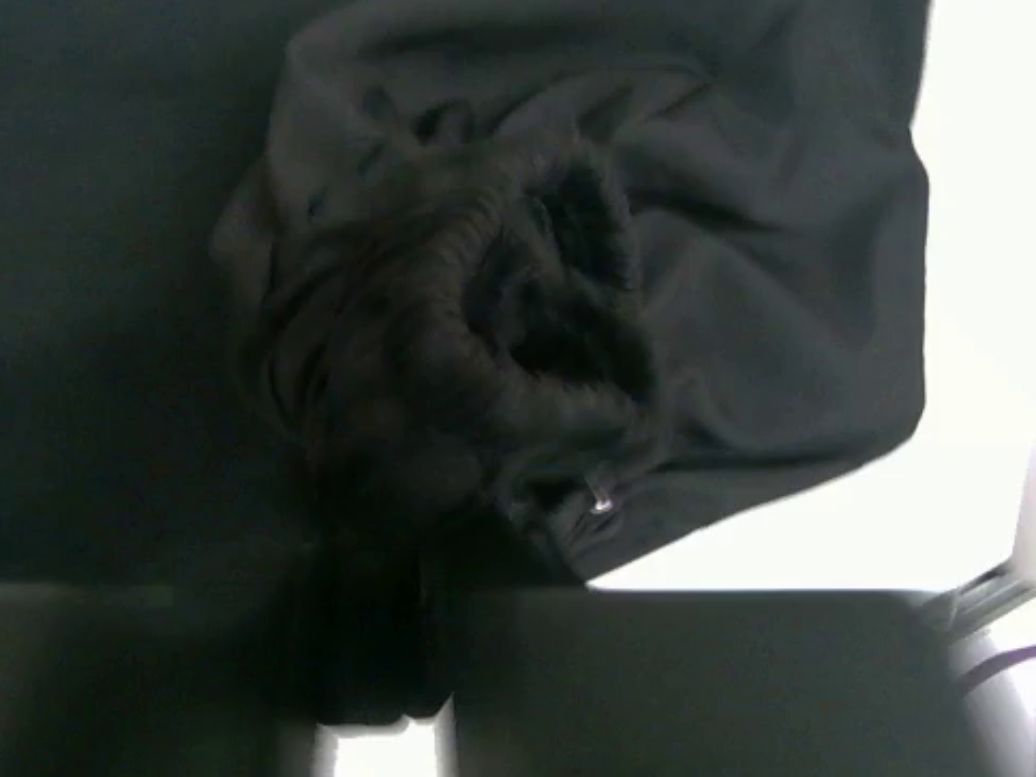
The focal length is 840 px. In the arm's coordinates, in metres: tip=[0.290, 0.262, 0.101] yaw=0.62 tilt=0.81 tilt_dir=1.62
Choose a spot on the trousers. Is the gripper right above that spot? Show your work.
Trousers: at (450, 322)
Where the gripper would land: (251, 355)
Error right in the picture ≈ -0.001 m
Error up in the picture ≈ 0.026 m
Picture right, in the arm's axes = (cos(yaw), sin(yaw)) = (cos(0.62), sin(0.62)) = (0.814, 0.581)
Picture up, in the arm's axes = (-sin(yaw), cos(yaw)) = (-0.581, 0.814)
Move = error right * picture right + error up * picture up = -0.001 * (0.814, 0.581) + 0.026 * (-0.581, 0.814) = (-0.016, 0.021) m
Goal = tip + move = (0.290, 0.262) + (-0.016, 0.021) = (0.274, 0.283) m
Distance to move = sqrt((-0.016)^2 + 0.021^2) = 0.026 m
Lined up (within 0.02 m)? 0.026 >= 0.02, so no
